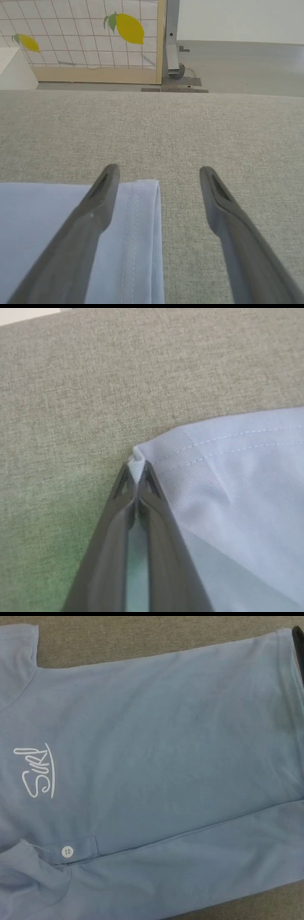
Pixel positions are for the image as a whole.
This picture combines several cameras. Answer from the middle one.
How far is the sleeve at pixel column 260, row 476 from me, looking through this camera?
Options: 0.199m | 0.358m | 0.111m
0.111m
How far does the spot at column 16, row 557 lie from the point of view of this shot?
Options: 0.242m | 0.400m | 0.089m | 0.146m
0.089m
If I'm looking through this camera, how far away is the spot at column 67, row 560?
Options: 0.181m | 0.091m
0.091m
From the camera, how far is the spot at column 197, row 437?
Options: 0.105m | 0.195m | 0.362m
0.105m
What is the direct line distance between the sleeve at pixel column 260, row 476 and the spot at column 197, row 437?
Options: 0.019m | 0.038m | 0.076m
0.038m
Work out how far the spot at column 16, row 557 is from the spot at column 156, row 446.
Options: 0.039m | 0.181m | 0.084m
0.084m
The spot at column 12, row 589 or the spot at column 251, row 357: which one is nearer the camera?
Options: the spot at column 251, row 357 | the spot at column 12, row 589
the spot at column 12, row 589
